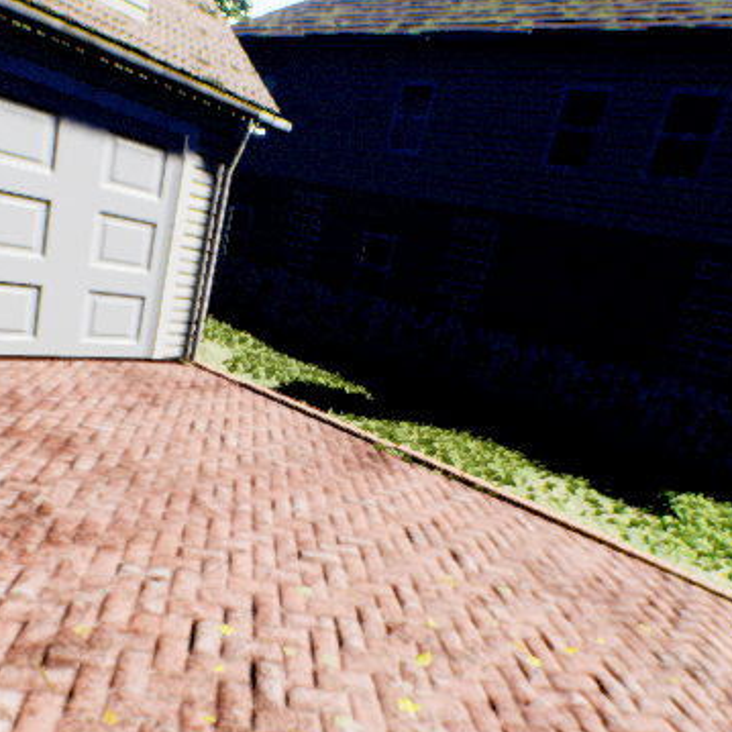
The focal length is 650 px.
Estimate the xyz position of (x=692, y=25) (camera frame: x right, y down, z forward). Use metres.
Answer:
(5.67, -5.93, 13.29)

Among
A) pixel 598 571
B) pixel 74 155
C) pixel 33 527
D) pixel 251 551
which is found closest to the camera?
pixel 33 527

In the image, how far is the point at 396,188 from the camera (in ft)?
54.8

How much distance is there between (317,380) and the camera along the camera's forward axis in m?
9.90

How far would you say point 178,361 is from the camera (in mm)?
9316

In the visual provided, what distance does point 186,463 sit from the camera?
5.59 metres

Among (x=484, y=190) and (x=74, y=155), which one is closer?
(x=74, y=155)

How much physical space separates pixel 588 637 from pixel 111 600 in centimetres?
323

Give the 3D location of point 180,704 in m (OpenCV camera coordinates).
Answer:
(-0.85, 1.55, 2.74)

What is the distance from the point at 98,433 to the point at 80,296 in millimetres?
2615

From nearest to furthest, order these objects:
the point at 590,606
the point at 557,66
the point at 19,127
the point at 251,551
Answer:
the point at 251,551
the point at 590,606
the point at 19,127
the point at 557,66

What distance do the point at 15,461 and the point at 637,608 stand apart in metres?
5.00

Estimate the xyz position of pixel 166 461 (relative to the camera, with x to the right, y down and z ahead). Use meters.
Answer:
(-1.77, 0.86, 5.51)

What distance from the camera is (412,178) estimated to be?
54.0ft

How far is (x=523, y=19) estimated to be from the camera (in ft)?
50.6

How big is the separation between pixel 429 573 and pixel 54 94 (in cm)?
611

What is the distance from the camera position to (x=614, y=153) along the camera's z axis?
1404 centimetres

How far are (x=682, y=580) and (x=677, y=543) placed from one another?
99 centimetres

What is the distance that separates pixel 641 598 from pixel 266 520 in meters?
3.17

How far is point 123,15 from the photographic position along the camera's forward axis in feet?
24.4

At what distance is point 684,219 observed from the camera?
1335 cm

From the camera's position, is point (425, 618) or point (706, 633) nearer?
point (425, 618)

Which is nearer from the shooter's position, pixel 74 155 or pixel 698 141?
pixel 74 155
